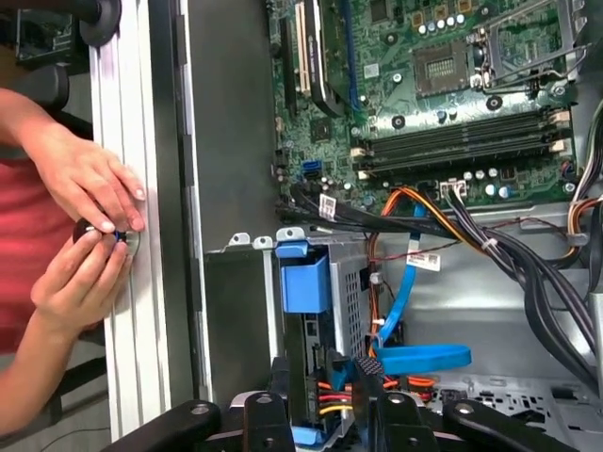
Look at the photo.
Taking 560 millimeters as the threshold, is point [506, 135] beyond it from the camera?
no
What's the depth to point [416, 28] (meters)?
around 0.317 meters
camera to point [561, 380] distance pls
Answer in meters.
around 0.287 meters
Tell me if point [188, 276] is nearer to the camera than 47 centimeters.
yes
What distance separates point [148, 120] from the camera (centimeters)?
around 47.5 centimeters
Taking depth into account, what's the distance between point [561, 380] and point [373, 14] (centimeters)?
around 34.2 centimeters
